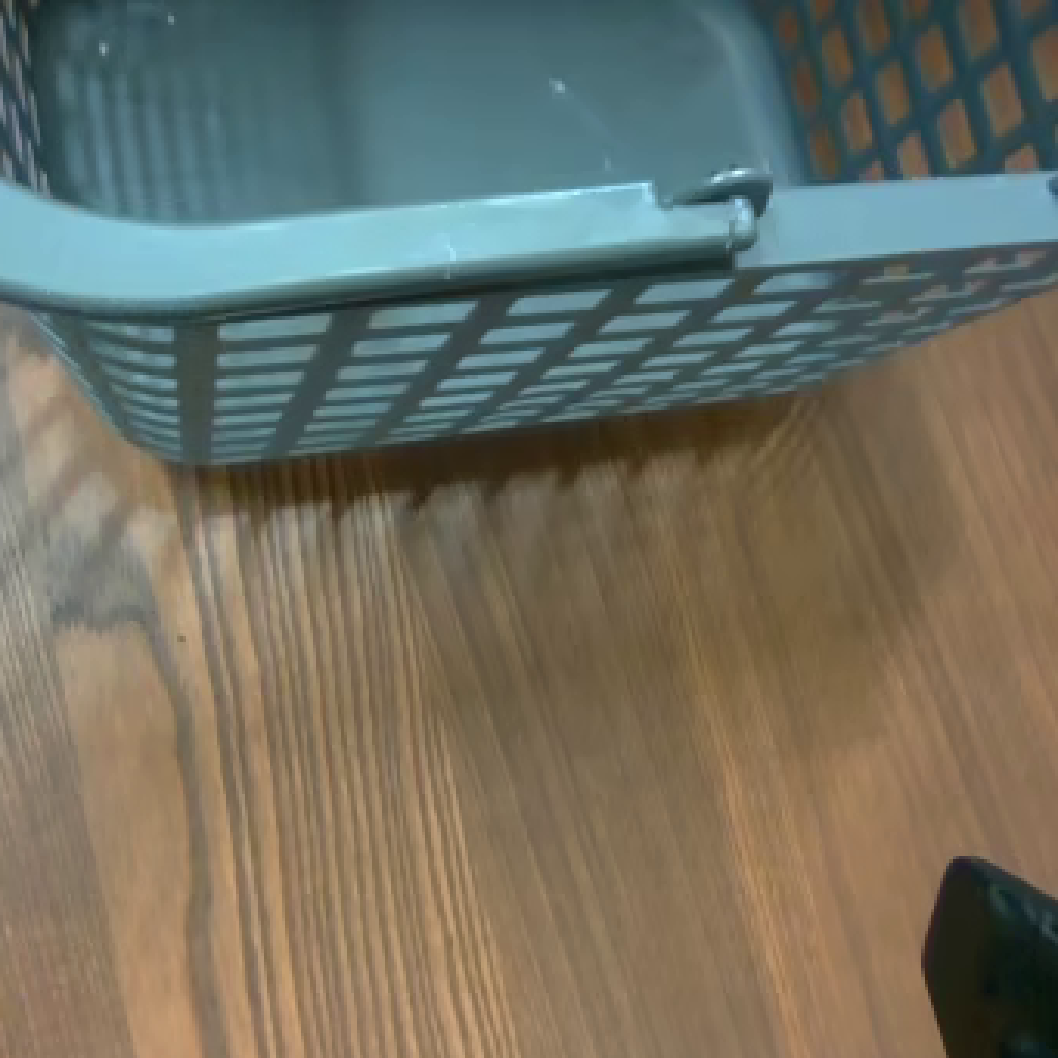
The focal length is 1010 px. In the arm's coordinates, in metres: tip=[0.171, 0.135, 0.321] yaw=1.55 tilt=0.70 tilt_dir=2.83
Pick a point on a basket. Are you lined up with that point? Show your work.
Basket: at (367, 221)
Spot straight below the gripper: (229, 805)
Error right in the picture ~ 0.003 m
Error up in the picture ~ 0.106 m
Picture right, in the arm's axes = (cos(yaw), sin(yaw)) = (cos(1.55), sin(1.55)) = (0.021, 1.000)
Picture up, in the arm's axes = (-sin(yaw), cos(yaw)) = (-1.000, 0.021)
Move = error right * picture right + error up * picture up = 0.003 * (0.021, 1.000) + 0.106 * (-1.000, 0.021) = (-0.106, 0.005) m
Target = tip + move = (0.171, 0.135) + (-0.106, 0.005) = (0.065, 0.140) m
Length of the move = sqrt((-0.106)**2 + 0.005**2) = 0.106 m
Lined up (within 0.02 m)? 0.106 >= 0.02, so no
